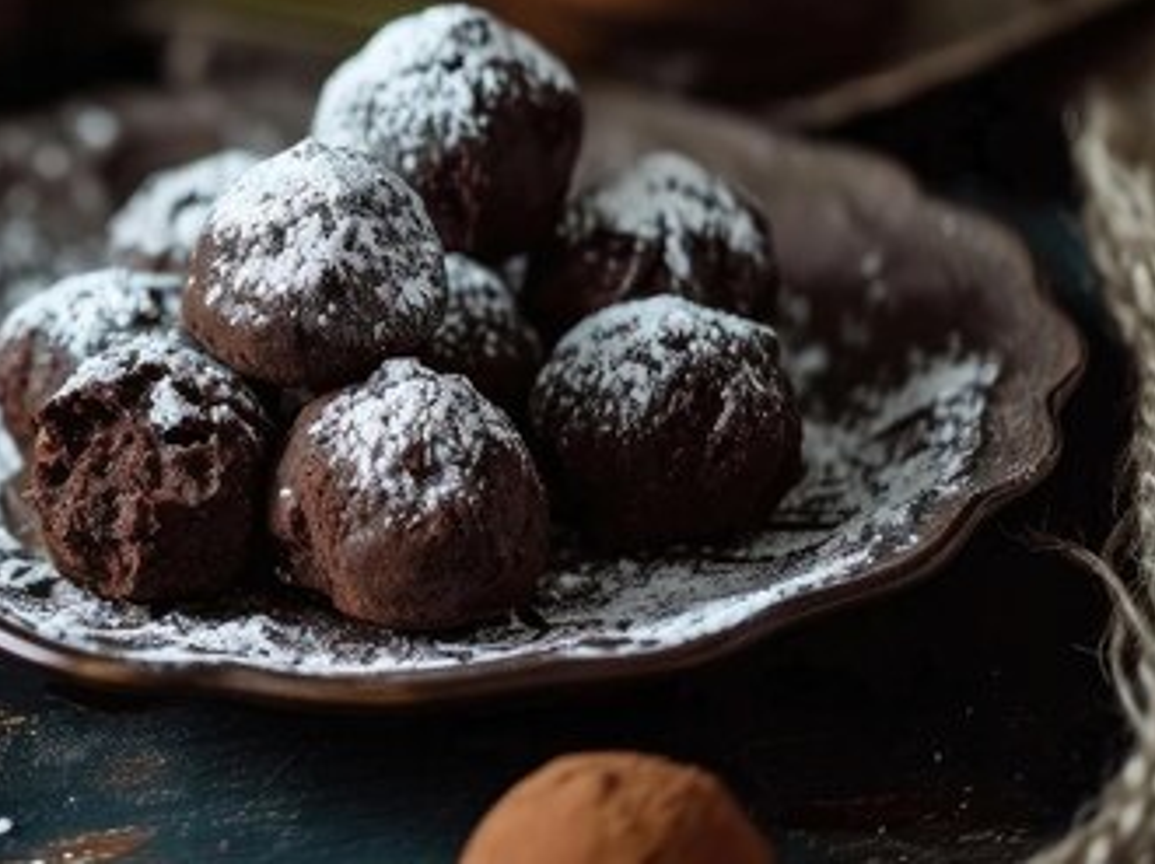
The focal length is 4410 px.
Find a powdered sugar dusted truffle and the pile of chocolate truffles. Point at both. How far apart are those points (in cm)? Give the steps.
Powdered sugar dusted truffle: pixel (411, 501), depth: about 49.9 cm
Pile of chocolate truffles: pixel (407, 351), depth: about 51.7 cm
Offset in the image plane: about 1.7 cm
Depth offset = 51.7 - 49.9 = 1.8 cm
Straight-line distance = sqrt(offset in the image plane^2 + depth offset^2) = sqrt(1.7^2 + 1.8^2) = 2.5 cm
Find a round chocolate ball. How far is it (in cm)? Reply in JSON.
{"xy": [666, 425], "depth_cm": 51.9}
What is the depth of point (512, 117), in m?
0.541
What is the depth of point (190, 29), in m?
0.671
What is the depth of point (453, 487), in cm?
49.9
